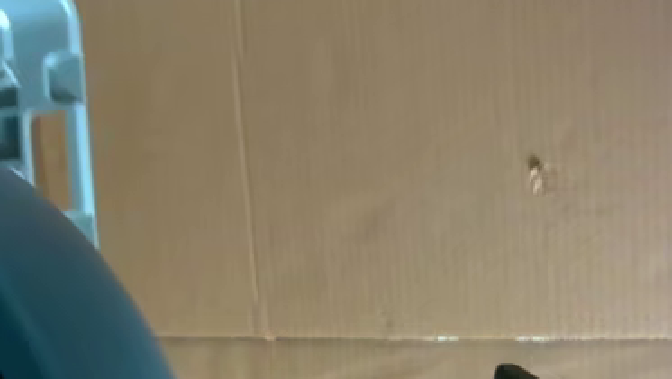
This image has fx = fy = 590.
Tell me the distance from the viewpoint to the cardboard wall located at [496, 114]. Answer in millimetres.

Approximately 398mm.

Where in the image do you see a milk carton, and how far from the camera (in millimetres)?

Milk carton not visible.

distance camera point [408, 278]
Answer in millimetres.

Approximately 416mm.

